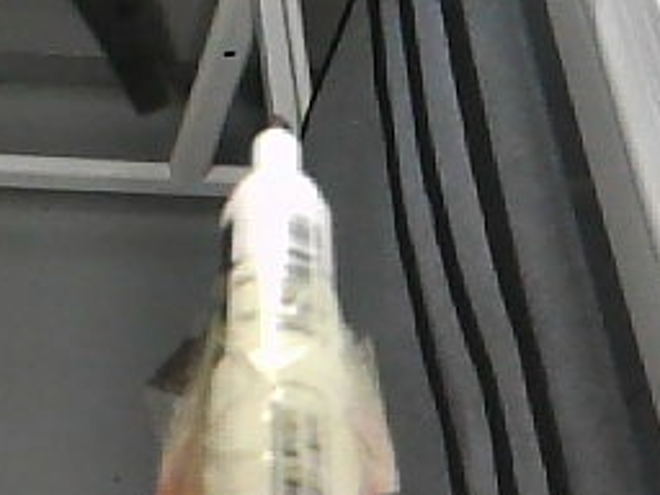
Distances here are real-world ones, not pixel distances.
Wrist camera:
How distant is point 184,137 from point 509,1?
0.686 metres
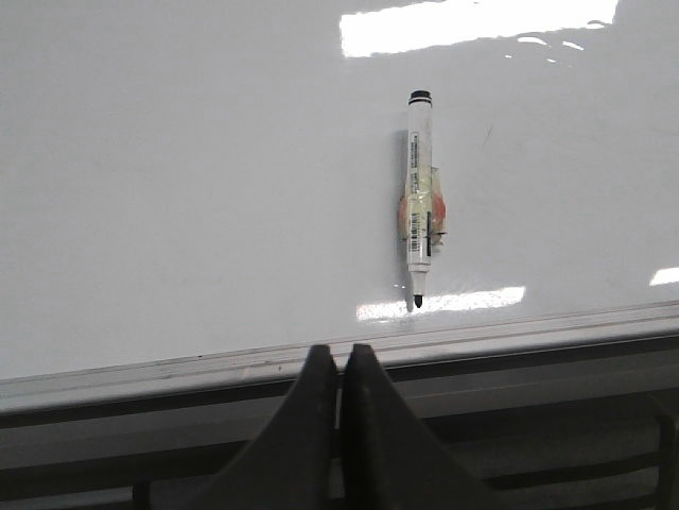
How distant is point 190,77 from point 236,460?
0.332 metres
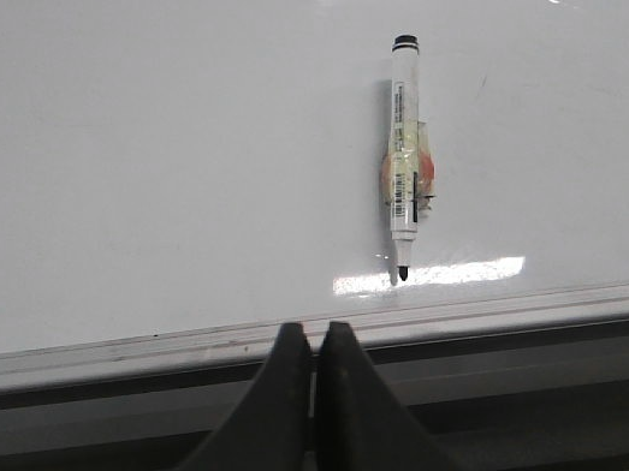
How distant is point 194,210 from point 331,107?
0.101 metres
